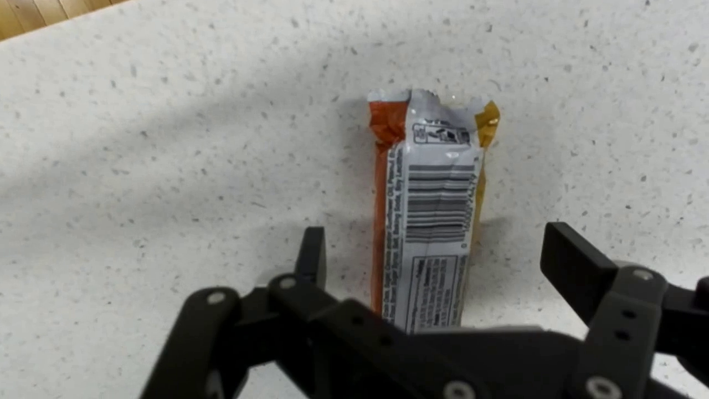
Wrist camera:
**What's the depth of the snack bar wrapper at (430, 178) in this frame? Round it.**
15 centimetres

